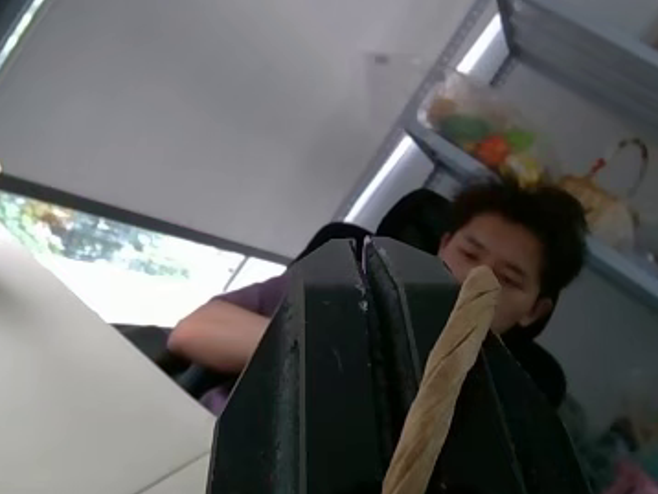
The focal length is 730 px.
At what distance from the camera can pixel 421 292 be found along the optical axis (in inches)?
2.93

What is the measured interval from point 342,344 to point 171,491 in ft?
1.64

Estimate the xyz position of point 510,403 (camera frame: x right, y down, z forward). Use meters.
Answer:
(0.016, 0.014, 0.067)

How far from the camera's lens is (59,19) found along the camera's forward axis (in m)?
0.97

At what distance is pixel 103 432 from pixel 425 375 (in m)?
0.52

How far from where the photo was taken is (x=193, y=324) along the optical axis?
1035 mm

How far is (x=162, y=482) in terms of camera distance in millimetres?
528

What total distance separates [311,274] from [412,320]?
0.02 metres

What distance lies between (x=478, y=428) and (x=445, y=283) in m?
0.02

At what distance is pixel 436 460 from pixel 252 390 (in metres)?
0.02

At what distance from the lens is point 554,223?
108.1 centimetres

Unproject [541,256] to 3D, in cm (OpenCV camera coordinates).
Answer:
(30.7, 1.2, 107.4)

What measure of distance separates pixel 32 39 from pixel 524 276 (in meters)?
0.77

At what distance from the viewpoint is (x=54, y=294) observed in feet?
2.25

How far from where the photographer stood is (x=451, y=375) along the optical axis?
0.06m

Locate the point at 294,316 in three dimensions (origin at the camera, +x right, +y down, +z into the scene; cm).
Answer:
(-0.4, 0.7, 7.7)

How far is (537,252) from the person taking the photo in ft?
3.51

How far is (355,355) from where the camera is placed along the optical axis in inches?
2.70
